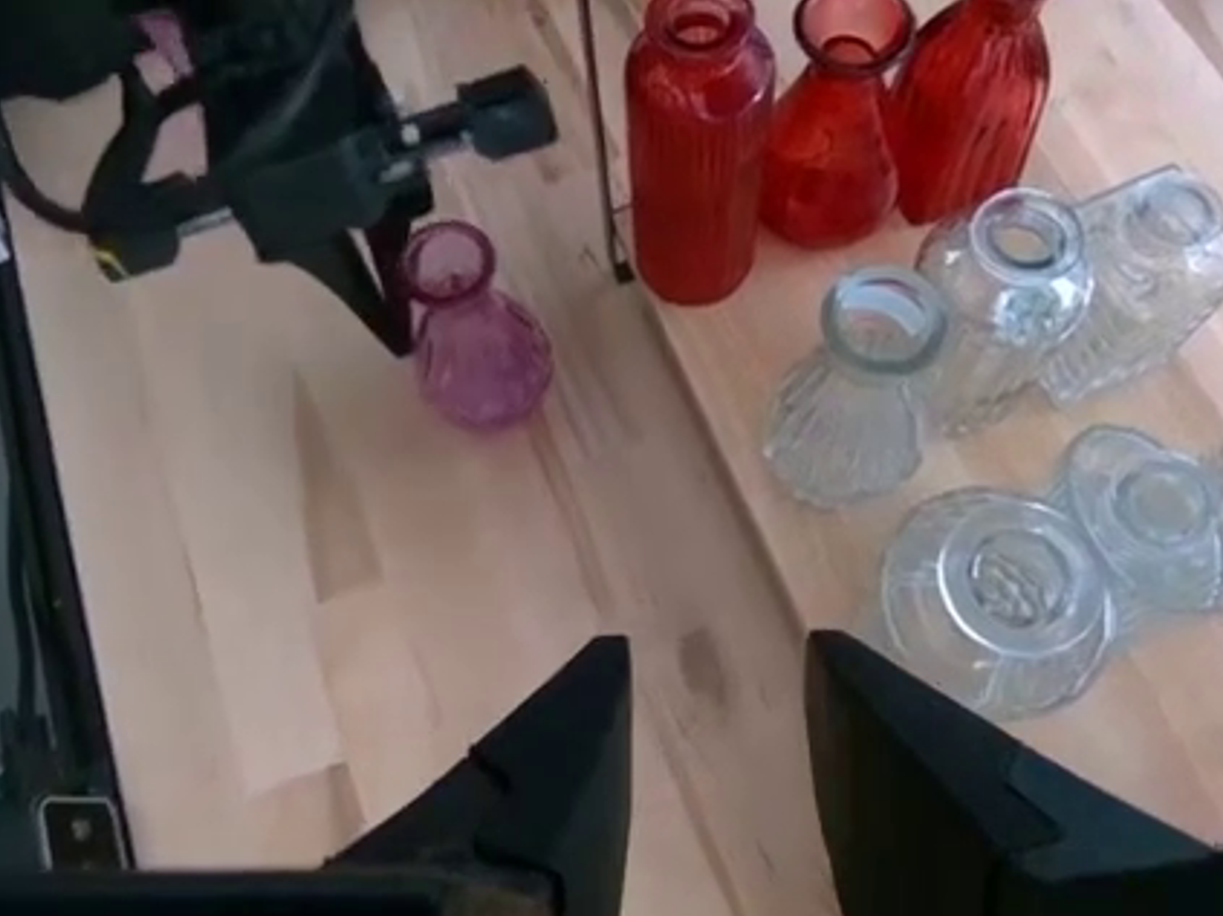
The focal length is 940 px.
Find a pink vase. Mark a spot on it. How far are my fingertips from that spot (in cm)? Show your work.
Where the fingertips would meet: at (721, 672), depth ≈ 10.9 cm
Pink vase: at (481, 342), depth ≈ 39.6 cm
Forward = object depth - fingertip depth = 39.6 - 10.9 = 28.7 cm
Right of the fingertips ≈ -7.3 cm
Down from the fingertips ≈ -9.0 cm
Total distance = sqrt(forward^2 + right^2 + down^2) = sqrt(28.7^2 + (-7.3)^2 + (-9.0)^2) = 31.0 cm
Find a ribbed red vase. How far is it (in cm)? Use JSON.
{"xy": [970, 93], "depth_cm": 37.8}
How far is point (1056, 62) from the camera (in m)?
0.502
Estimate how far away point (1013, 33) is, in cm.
35.8
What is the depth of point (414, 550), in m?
0.426
